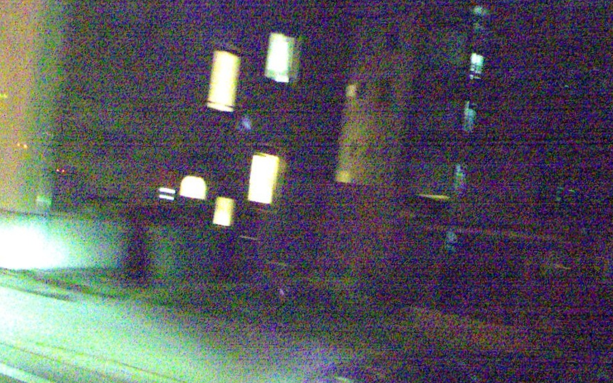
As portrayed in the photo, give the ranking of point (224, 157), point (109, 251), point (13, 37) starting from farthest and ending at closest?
point (224, 157), point (109, 251), point (13, 37)

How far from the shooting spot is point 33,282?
9989 millimetres

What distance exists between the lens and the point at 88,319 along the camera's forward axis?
775 cm

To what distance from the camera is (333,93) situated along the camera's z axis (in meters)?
19.7

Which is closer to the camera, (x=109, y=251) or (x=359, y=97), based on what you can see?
(x=109, y=251)

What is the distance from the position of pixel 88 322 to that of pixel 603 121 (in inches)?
2107

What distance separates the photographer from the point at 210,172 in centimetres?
1529

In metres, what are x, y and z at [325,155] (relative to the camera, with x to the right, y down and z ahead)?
(0.52, -0.98, 19.70)

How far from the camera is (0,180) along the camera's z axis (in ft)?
37.1

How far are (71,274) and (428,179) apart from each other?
28.6 meters

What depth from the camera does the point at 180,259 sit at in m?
10.4

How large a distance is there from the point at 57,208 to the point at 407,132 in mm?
26877

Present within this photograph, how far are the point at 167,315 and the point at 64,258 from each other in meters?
4.14

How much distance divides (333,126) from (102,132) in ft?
28.9

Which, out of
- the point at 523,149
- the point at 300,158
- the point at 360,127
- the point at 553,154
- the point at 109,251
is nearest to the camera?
the point at 109,251

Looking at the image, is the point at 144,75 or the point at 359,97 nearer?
the point at 144,75

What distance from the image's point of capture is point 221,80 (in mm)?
16906

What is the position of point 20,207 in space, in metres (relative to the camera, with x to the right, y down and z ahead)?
(-4.86, 0.25, 11.03)

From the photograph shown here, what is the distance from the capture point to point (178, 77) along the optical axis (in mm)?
14077

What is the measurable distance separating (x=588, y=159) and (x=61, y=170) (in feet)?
166

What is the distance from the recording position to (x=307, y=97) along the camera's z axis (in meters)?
18.5

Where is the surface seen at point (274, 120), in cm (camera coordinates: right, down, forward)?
(-84, -174, 1724)

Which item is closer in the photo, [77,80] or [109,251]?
[77,80]
